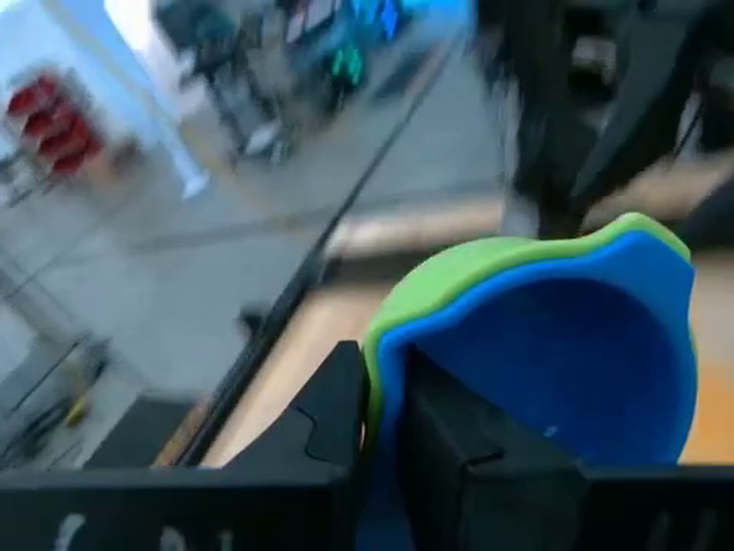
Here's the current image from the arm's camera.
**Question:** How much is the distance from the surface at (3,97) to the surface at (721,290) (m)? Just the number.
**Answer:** 4.95

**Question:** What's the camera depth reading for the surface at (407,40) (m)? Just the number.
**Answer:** 5.41

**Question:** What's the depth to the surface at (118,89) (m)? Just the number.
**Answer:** 4.23

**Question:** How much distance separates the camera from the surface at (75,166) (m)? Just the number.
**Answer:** 4.25

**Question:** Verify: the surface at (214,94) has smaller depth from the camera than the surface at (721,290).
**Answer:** No.

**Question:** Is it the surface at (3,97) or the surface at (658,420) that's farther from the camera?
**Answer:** surface at (3,97)

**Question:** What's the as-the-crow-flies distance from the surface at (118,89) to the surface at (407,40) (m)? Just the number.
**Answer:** 3.01

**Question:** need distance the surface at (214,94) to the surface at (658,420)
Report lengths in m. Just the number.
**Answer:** 4.98

